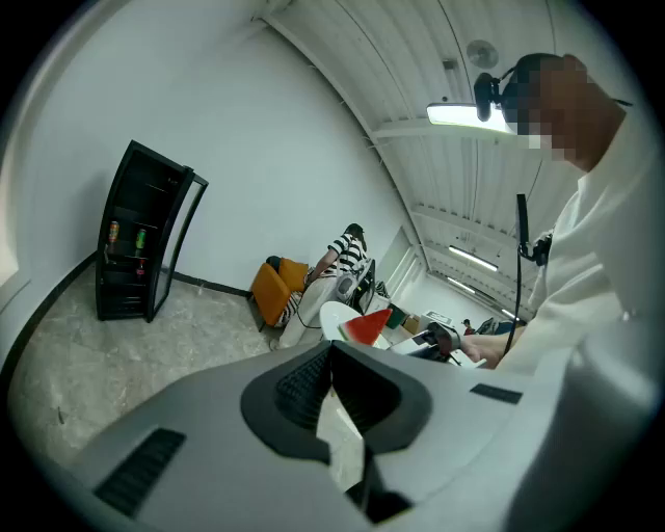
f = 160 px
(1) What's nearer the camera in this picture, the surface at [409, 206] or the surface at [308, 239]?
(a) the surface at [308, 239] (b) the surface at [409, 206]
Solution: (a) the surface at [308, 239]
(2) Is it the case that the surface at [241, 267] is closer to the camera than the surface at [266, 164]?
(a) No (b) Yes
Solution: (a) No
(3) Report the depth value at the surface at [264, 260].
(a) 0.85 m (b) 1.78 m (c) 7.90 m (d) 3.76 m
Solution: (b) 1.78 m
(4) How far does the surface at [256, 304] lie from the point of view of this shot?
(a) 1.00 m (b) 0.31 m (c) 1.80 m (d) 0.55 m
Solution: (c) 1.80 m
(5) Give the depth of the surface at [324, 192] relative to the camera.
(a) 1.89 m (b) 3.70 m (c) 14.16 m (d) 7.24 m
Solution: (a) 1.89 m
